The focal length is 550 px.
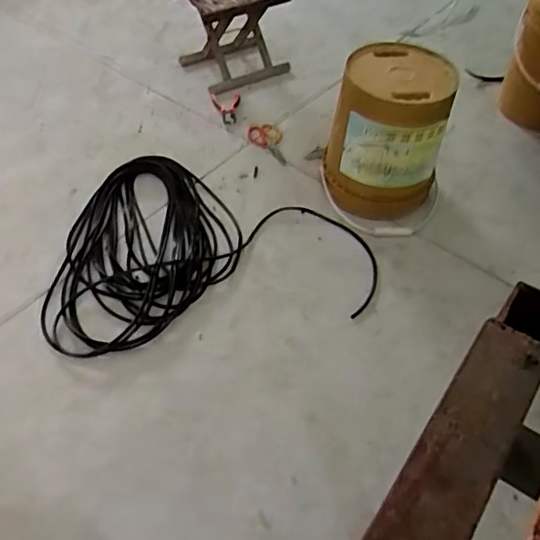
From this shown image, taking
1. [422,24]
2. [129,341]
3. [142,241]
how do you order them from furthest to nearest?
[422,24] > [142,241] > [129,341]

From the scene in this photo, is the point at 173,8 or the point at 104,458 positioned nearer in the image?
the point at 104,458

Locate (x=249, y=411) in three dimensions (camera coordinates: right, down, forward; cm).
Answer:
(-4.2, 28.7, 111.0)

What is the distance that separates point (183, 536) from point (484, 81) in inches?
64.90

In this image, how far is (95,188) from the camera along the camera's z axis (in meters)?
1.50

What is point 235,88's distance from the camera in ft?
5.77

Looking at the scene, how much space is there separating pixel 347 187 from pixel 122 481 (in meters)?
0.85

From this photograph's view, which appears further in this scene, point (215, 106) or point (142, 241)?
point (215, 106)

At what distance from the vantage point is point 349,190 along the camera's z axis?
1.40 meters

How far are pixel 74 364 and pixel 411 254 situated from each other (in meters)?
0.84

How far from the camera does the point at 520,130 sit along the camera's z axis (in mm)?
1638

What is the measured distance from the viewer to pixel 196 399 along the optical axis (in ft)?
3.76

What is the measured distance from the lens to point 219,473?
1.05m

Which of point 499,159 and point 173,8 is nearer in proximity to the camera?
point 499,159

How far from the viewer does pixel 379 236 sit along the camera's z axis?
1.40 m

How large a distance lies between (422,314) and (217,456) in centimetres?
56.6

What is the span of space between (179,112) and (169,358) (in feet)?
2.81

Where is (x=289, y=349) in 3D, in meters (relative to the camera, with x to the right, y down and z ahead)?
(0.044, 0.178, 1.223)

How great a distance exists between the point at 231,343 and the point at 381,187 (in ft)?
1.77

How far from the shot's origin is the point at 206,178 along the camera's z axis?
1.50 metres

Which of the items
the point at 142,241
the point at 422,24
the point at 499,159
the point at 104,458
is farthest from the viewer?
the point at 422,24

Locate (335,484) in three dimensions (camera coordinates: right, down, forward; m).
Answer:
(0.130, 0.427, 1.091)

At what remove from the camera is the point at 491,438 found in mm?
347
